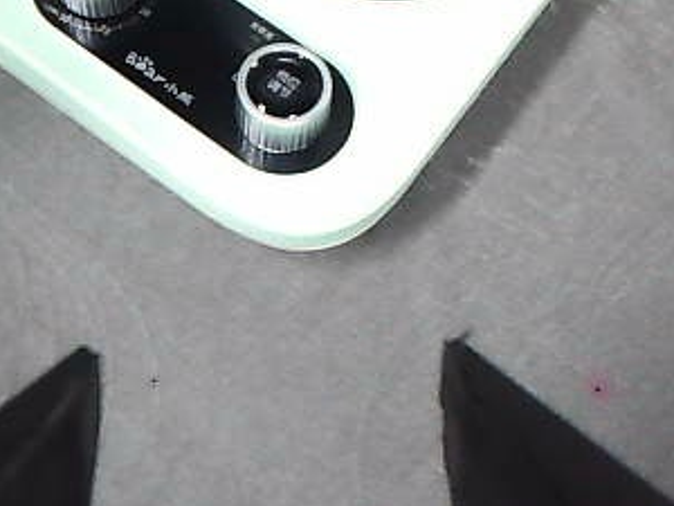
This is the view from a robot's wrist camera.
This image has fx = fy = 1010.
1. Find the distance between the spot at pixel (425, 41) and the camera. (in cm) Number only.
37.2
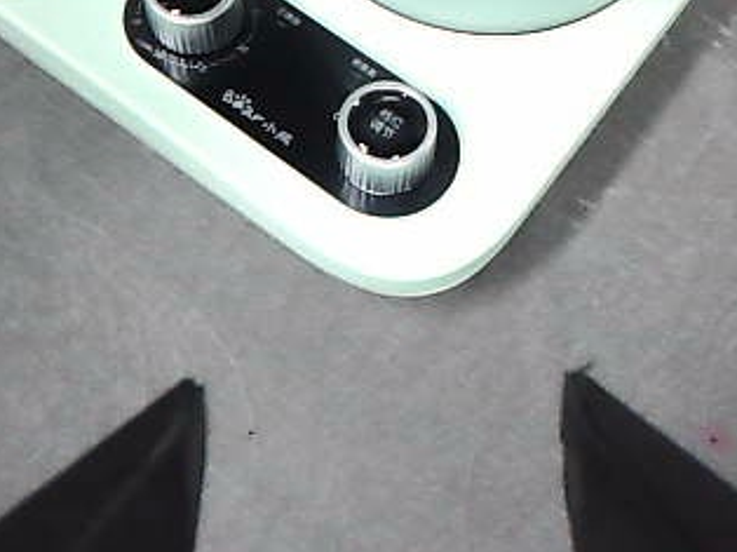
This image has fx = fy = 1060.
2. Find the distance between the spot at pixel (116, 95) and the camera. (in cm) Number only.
36.2
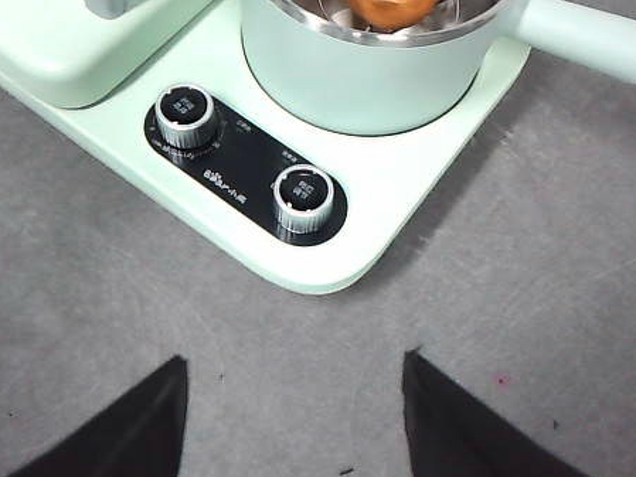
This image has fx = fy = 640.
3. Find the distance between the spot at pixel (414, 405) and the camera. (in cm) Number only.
10.9
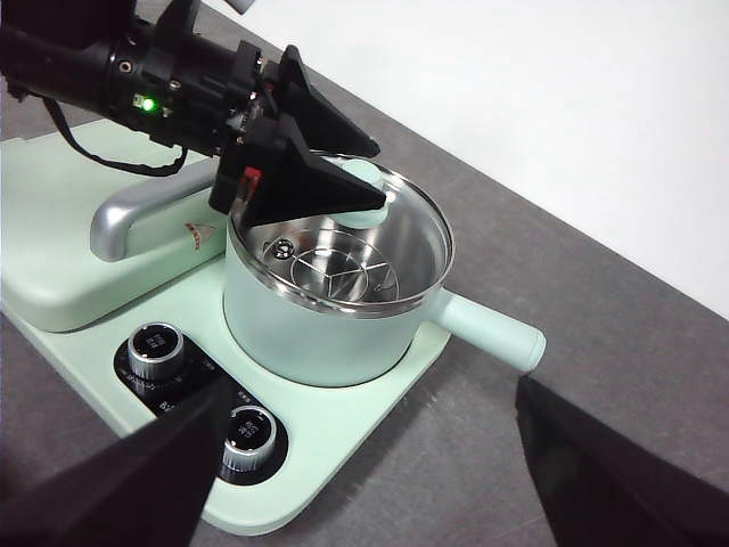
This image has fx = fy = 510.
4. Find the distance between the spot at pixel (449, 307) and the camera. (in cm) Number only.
36.3
